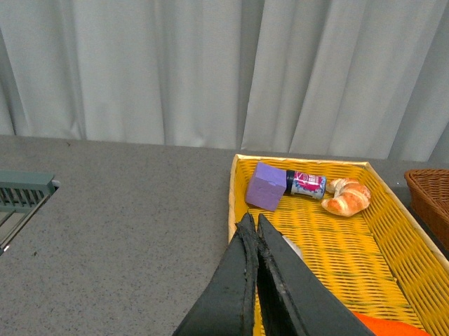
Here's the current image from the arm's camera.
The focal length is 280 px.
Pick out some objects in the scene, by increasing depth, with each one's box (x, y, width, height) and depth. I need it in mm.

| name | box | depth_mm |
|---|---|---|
| yellow crate | [229, 155, 220, 181] | 438 |
| purple box | [246, 162, 40, 49] | 491 |
| croissant | [321, 178, 49, 39] | 499 |
| purple can | [286, 170, 40, 30] | 533 |
| brown wicker basket | [405, 169, 44, 81] | 574 |
| gray dish rack | [0, 170, 56, 85] | 576 |

